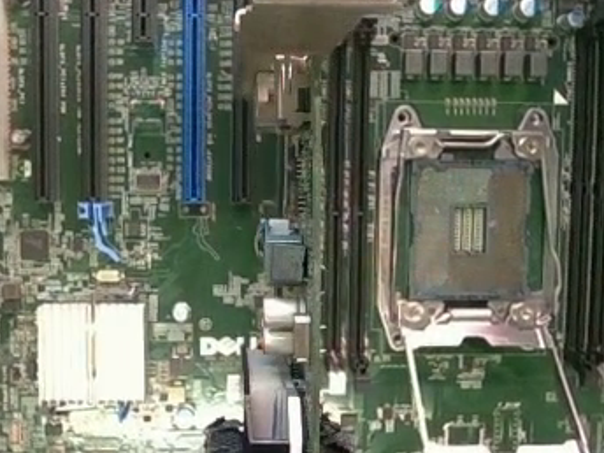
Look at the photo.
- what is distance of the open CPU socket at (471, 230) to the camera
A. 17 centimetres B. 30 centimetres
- B
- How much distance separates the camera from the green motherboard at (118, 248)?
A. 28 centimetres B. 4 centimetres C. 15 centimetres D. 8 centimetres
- A
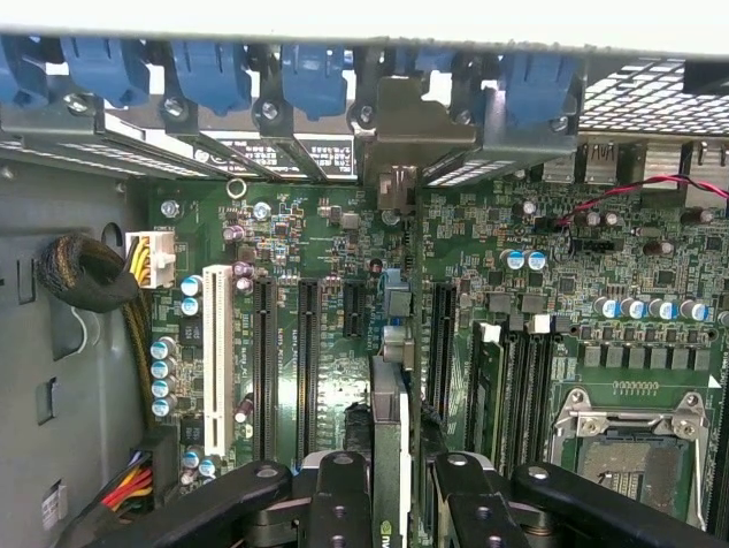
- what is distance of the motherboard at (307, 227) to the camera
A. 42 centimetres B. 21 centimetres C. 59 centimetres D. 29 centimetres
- B
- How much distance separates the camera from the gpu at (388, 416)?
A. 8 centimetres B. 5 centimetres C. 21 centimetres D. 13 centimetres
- D
